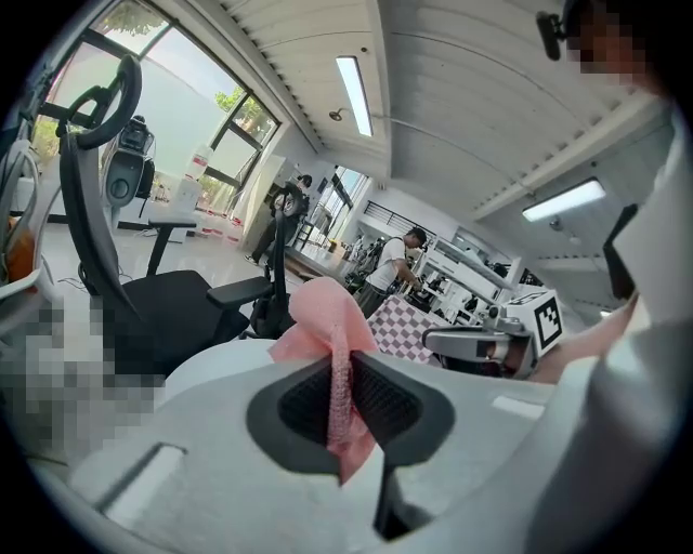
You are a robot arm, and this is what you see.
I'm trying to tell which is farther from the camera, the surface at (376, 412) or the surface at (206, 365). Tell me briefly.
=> The surface at (206, 365) is more distant.
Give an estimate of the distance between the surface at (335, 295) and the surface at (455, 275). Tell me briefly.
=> Just about 10.5 feet.
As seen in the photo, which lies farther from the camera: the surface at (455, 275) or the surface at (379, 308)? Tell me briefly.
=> The surface at (455, 275), by depth.
